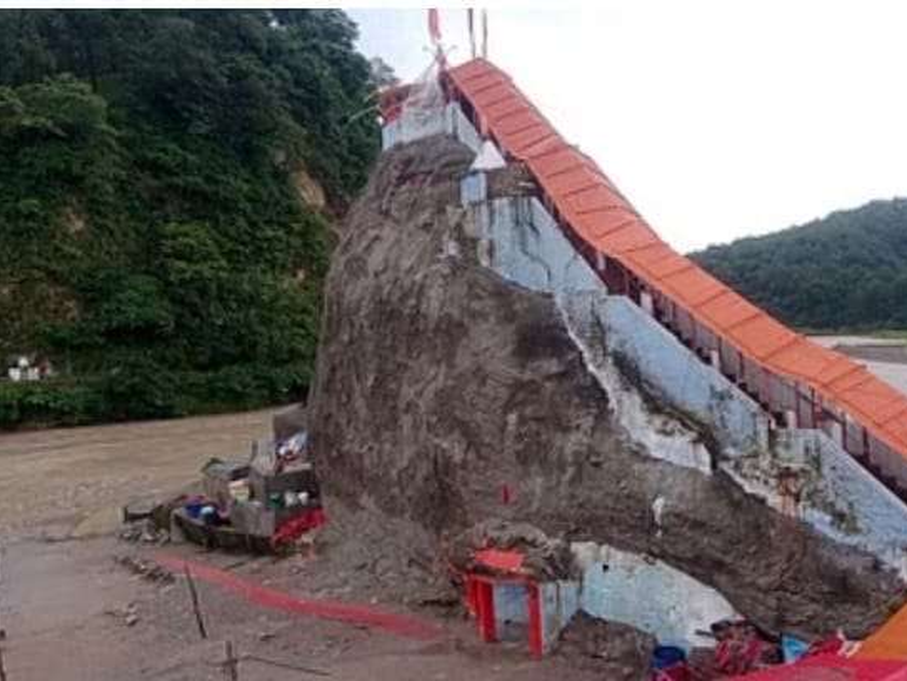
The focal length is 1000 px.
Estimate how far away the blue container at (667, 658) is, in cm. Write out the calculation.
Opposite edges: (652, 656), (686, 656)
True size ≈ 26.4 cm
Size in pixels = 686 - 652 = 34 px
Distance from the camera = focal length × true size / size in pixels = 1000 × 26.4 / 34 = 776.5 cm
